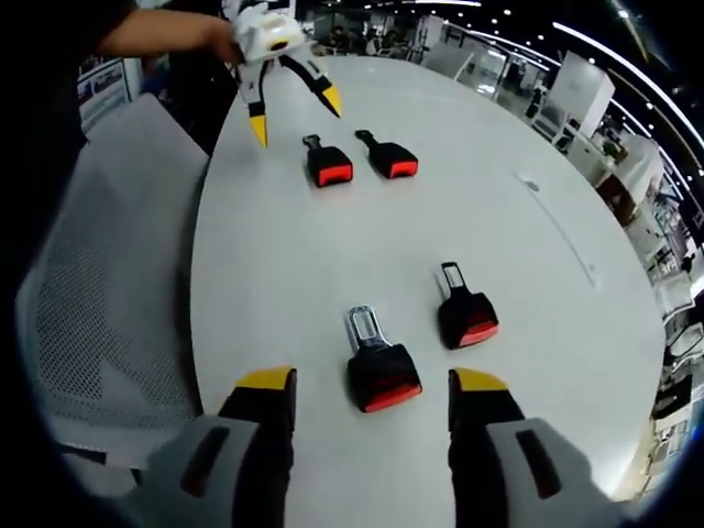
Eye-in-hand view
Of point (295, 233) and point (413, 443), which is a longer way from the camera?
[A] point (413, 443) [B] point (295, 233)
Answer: B
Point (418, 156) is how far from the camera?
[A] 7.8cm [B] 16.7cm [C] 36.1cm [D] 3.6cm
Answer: C
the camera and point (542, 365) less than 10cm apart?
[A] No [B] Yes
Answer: A
